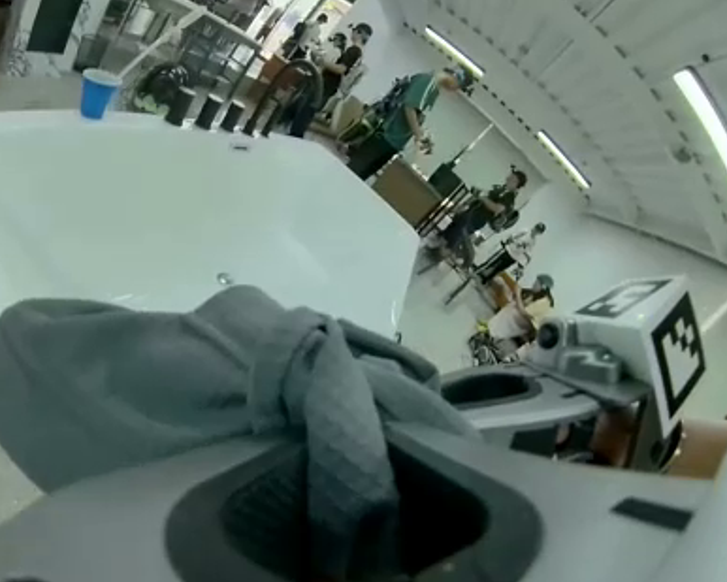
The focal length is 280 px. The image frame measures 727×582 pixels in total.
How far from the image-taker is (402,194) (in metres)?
2.070

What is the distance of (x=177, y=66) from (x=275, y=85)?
1374 mm

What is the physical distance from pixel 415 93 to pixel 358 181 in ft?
4.124

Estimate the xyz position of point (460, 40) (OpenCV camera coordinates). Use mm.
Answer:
(1522, -3759, 3326)

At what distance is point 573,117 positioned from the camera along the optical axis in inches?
119.64

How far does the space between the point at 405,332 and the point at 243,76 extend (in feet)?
11.114

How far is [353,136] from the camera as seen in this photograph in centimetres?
228.0

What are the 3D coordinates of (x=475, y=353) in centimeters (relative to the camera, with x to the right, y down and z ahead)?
(99.7, 55.3, 241.9)

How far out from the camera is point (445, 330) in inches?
93.69

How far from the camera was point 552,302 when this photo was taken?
2.780 m

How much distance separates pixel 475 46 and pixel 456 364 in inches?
174.40

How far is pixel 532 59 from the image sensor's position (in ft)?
8.706

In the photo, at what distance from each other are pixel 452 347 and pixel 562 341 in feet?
7.318

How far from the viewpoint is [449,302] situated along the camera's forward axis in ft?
9.793

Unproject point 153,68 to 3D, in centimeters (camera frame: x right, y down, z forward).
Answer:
(-130.2, -140.6, 122.1)

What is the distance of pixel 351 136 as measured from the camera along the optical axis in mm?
2283

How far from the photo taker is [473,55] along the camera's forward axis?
11.394ft
